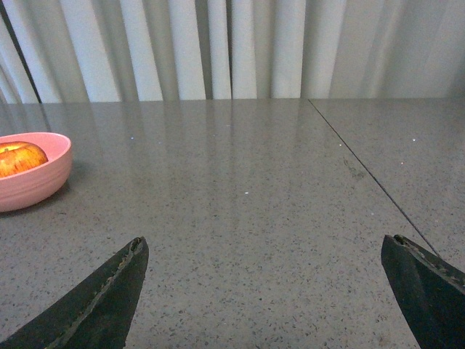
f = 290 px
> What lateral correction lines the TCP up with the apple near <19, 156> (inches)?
Roughly 9.7 inches left.
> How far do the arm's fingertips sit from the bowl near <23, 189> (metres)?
About 0.291 metres from the bowl near <23, 189>.
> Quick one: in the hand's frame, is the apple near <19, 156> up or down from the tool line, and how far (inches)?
Move the gripper 2.7 inches down.
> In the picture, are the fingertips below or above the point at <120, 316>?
The fingertips appear above the point at <120, 316> in the picture.
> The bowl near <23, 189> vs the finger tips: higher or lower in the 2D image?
The bowl near <23, 189> is higher in the 2D image.
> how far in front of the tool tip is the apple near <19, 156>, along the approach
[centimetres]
Roughly 21.1 centimetres ahead of the tips.
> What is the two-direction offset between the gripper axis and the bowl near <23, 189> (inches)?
The gripper should go 8.7 inches left and 3.4 inches down.
